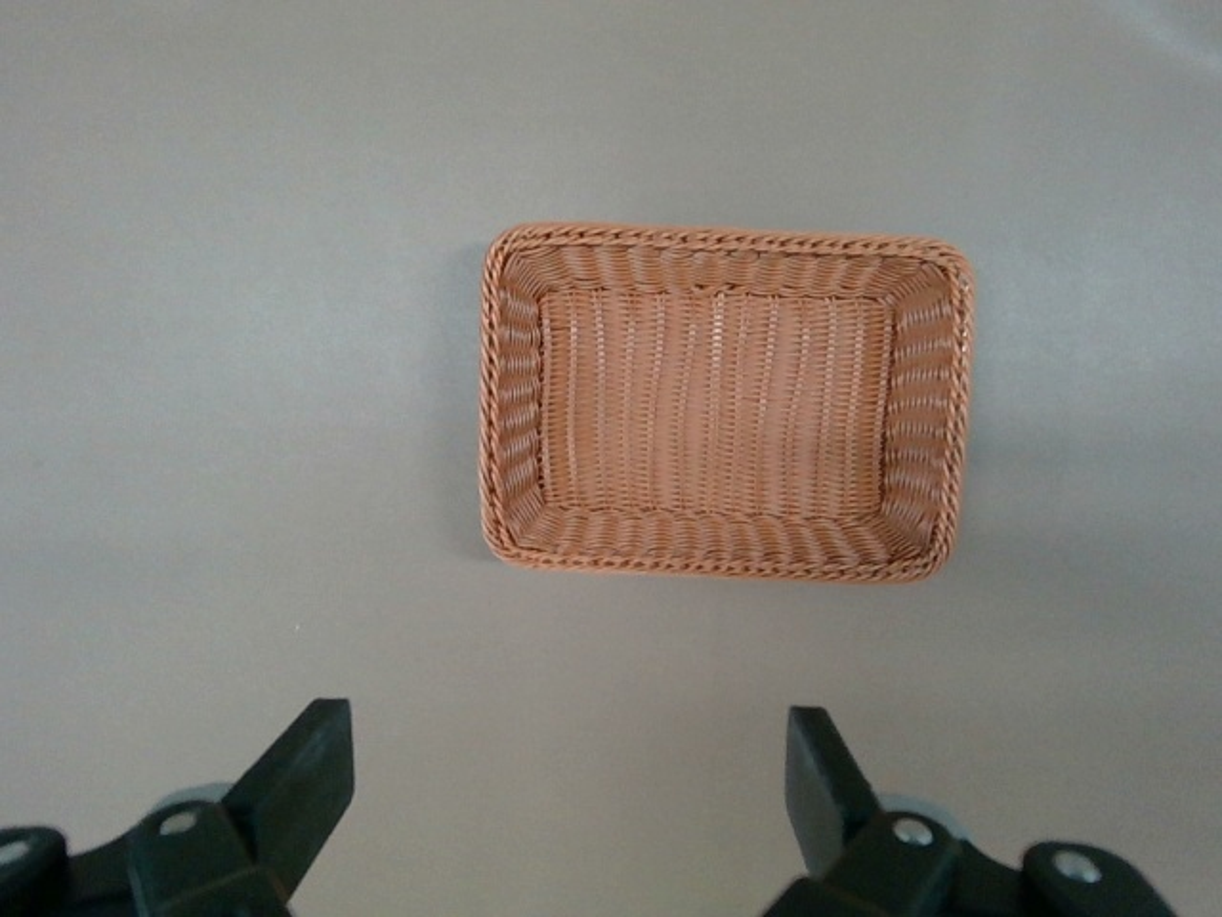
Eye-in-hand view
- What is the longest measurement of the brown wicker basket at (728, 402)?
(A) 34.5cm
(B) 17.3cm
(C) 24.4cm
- A
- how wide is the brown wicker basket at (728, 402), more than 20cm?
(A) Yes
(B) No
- A
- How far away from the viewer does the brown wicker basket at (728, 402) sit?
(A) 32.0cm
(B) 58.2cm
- B
